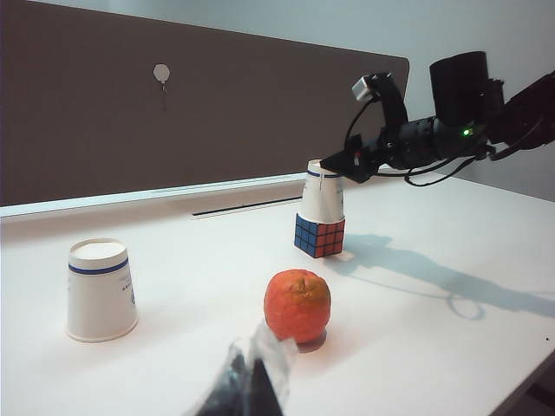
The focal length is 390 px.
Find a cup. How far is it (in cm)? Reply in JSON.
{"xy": [101, 296], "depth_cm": 37.2}
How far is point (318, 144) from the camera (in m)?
1.054
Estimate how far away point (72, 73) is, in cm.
65.8
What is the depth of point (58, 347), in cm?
38.0
